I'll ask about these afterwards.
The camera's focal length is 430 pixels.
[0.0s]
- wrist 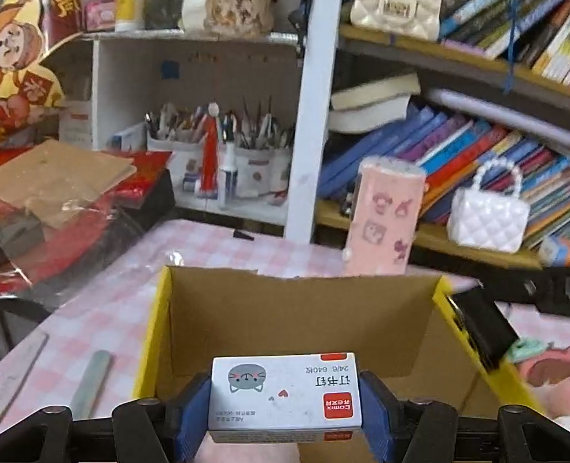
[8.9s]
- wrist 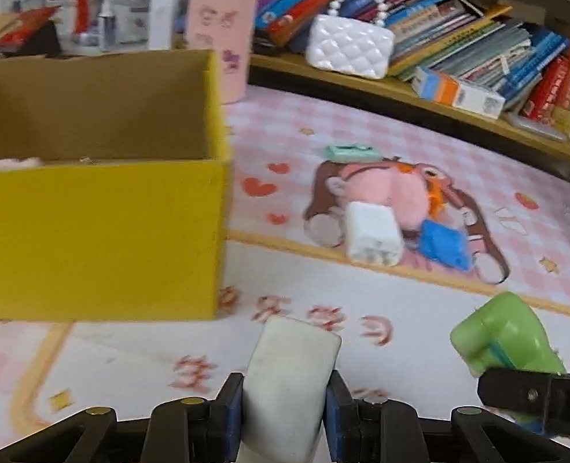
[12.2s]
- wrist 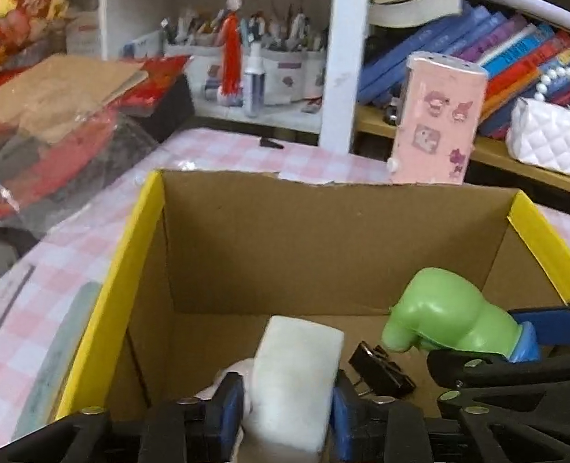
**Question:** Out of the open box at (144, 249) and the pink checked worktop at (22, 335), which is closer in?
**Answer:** The open box

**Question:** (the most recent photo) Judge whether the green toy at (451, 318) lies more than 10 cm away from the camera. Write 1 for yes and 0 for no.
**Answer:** 1

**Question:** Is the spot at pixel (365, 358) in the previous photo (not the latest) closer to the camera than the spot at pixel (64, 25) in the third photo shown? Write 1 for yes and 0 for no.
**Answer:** 1

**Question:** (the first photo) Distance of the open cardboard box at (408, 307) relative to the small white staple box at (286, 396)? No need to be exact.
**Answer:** 25 cm

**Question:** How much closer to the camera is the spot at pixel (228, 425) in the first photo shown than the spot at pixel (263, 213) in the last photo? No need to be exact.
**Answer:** 14 cm

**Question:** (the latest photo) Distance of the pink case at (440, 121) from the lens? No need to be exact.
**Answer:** 40 cm

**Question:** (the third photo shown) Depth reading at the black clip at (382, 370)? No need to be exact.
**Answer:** 25 cm

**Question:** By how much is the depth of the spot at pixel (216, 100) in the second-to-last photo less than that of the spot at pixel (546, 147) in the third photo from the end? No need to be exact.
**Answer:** 33 cm

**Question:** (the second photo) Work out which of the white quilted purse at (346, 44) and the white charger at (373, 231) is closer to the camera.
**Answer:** The white charger

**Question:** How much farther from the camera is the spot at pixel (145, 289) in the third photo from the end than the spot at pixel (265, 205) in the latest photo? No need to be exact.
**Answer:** 23 cm

